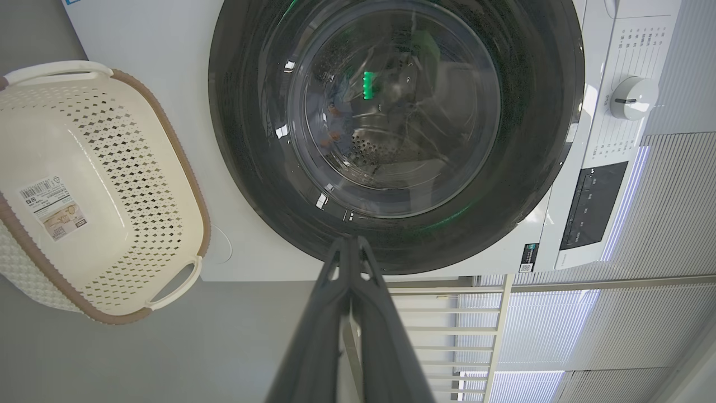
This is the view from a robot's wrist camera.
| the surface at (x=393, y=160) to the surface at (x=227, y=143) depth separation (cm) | 6.4 |
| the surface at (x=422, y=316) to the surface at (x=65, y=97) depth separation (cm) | 137.8 |
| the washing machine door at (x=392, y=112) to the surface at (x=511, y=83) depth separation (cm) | 8.6 |
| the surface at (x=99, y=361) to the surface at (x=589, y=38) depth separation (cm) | 7.4 |
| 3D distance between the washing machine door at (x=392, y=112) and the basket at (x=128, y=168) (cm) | 41.9 |
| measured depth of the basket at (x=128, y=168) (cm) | 41.6 |
